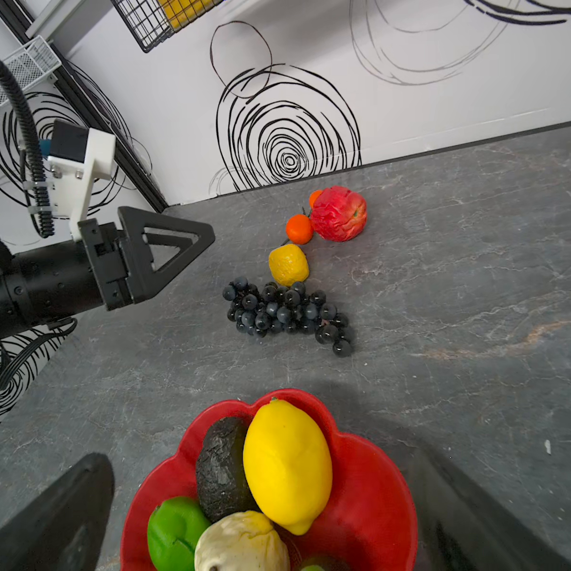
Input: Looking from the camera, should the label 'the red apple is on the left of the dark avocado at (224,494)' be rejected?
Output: Yes
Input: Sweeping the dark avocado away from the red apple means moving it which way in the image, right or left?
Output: Left
